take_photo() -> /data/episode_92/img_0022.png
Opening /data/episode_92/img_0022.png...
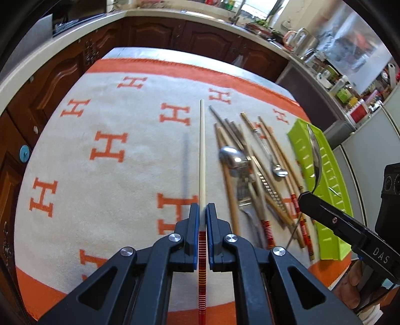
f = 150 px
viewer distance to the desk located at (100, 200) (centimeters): 13.5
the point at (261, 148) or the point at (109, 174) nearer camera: point at (109, 174)
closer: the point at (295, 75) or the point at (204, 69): point at (204, 69)
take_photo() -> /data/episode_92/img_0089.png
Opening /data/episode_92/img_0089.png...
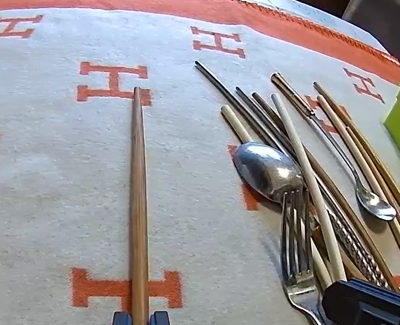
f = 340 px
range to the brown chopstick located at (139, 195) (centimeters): 15.4
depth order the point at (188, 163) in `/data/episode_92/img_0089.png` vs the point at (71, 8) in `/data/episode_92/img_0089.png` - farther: point at (71, 8) in `/data/episode_92/img_0089.png`
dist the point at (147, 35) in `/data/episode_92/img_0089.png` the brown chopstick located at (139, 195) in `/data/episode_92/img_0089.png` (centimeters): 15.9
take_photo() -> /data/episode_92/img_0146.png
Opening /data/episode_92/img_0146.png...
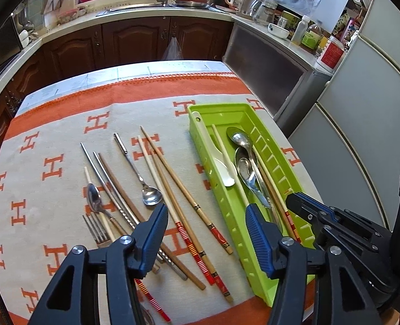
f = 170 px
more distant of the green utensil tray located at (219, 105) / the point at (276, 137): point at (276, 137)
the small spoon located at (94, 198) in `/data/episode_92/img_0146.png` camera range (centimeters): 18.9
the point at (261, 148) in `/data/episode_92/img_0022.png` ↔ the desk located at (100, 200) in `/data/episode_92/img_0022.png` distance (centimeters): 24.6
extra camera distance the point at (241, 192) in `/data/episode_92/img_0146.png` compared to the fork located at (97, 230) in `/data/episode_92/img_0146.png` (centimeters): 5.0
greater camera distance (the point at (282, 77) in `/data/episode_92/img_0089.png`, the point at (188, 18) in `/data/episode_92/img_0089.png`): point at (188, 18) in `/data/episode_92/img_0089.png`
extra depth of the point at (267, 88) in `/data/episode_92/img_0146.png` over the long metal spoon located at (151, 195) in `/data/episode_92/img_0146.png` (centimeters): 47.7
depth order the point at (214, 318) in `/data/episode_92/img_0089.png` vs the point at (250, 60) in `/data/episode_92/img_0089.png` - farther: point at (250, 60) in `/data/episode_92/img_0089.png`
